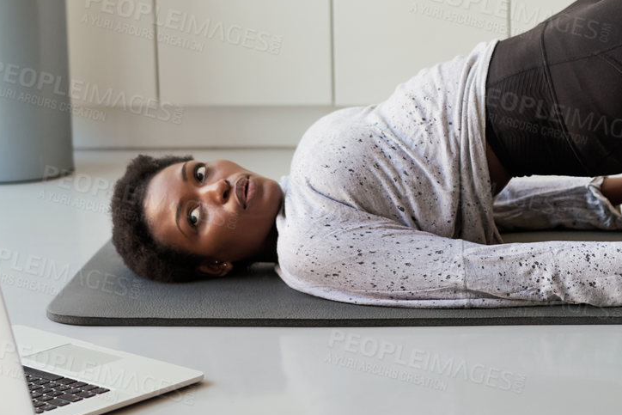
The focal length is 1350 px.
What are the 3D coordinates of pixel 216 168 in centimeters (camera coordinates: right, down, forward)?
(-15, -6, 223)

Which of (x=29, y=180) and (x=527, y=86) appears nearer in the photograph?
(x=527, y=86)

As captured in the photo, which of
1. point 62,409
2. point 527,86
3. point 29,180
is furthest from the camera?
point 29,180

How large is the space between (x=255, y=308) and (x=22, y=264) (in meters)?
0.62

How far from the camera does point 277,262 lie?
2.34 m

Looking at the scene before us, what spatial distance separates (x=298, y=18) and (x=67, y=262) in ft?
4.59

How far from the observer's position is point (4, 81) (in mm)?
3476

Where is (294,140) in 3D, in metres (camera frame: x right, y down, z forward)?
(-0.05, -0.20, 3.99)

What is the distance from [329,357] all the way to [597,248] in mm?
448

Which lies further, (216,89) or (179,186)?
(216,89)

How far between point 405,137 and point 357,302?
0.28 meters

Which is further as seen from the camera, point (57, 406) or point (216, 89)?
point (216, 89)

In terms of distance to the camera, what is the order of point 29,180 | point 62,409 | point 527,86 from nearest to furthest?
point 62,409 < point 527,86 < point 29,180

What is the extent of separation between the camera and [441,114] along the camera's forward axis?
7.08ft

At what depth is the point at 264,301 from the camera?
2.26 metres

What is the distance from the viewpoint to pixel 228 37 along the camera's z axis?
385cm

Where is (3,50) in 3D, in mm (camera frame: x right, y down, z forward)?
(-756, -390, 3450)

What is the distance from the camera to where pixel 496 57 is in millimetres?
2178

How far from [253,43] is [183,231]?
170cm

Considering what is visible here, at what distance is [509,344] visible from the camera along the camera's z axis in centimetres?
203

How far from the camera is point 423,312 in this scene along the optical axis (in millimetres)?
2159

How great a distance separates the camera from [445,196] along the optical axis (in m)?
2.15

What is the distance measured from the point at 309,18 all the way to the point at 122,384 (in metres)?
2.09
